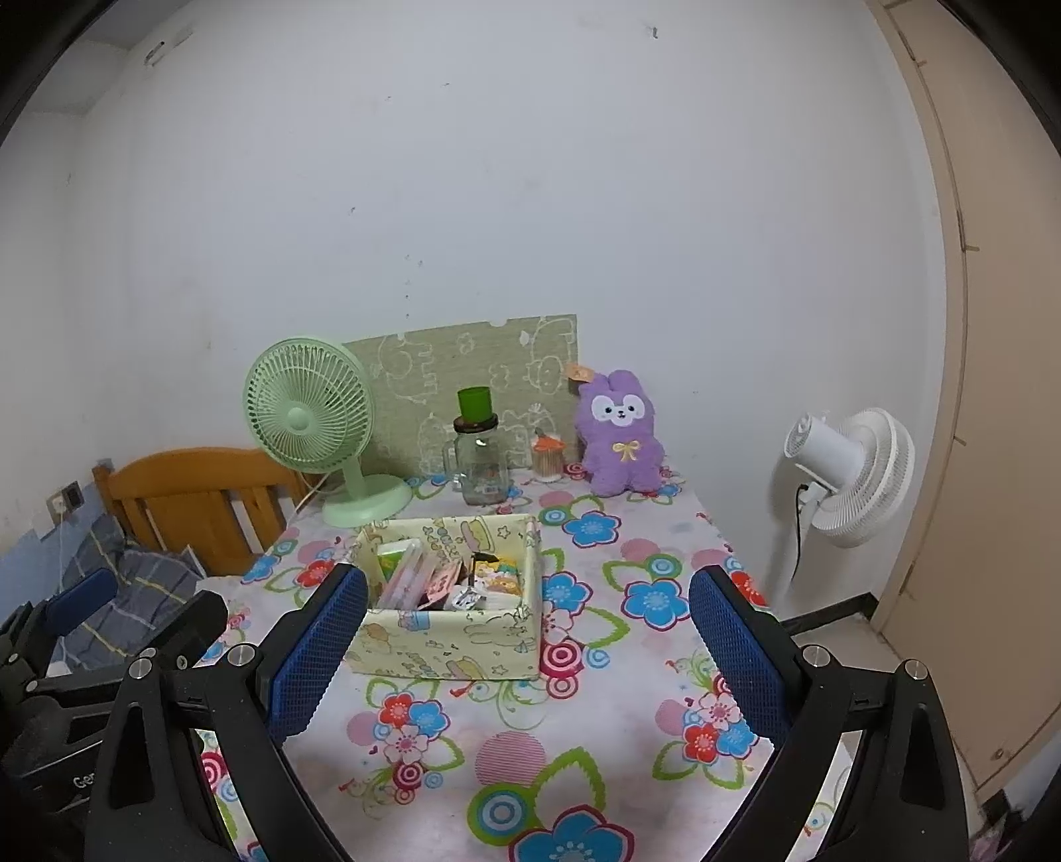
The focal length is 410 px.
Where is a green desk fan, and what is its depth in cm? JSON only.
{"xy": [319, 428], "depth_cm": 52.6}
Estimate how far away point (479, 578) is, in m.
0.39
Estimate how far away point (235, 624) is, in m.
0.40
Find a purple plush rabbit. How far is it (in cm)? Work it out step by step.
Position in the image: (621, 435)
Edges: (580, 440), (654, 428)
Size in the image = sqrt((654 - 580)^2 + (440 - 428)^2) = 75 px
Real size: about 12.7 cm
Distance = focal length * real size / size in the image = 410 * 12.7 / 75 = 69.4 cm
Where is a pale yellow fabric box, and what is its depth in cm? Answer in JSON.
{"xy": [451, 594], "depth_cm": 37.1}
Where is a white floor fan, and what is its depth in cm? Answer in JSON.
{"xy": [853, 478], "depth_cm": 58.6}
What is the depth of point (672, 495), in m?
0.63
